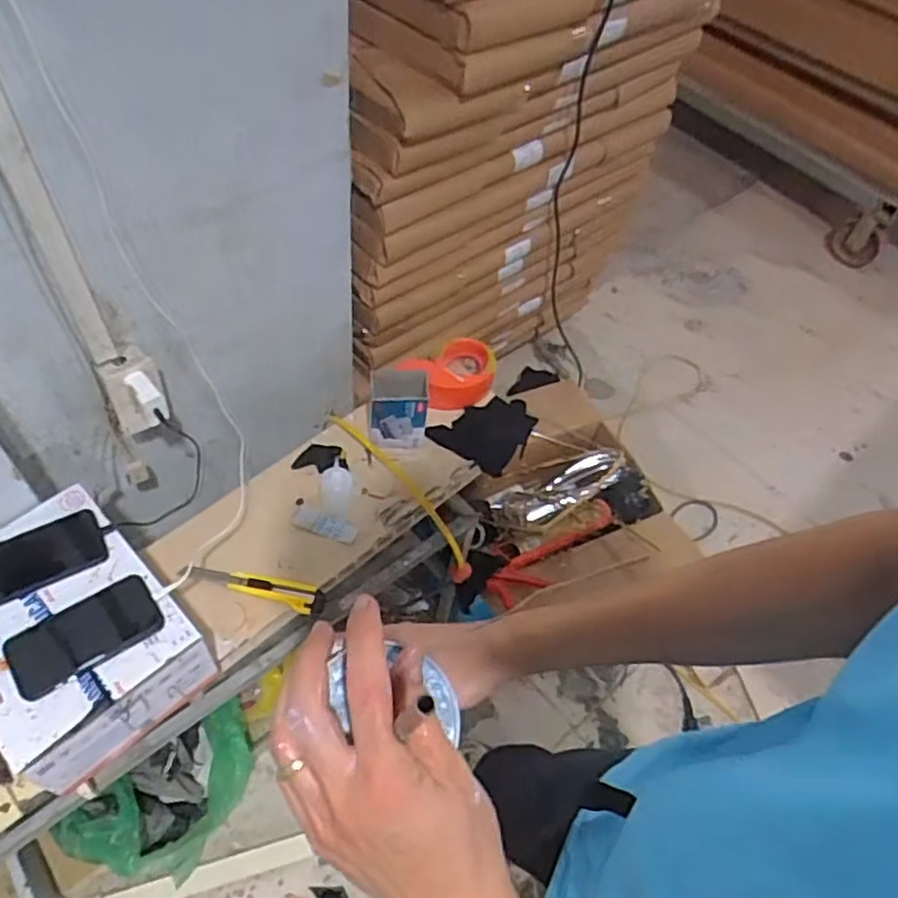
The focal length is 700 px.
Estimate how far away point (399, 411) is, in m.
1.052
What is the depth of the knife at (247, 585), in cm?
98.5
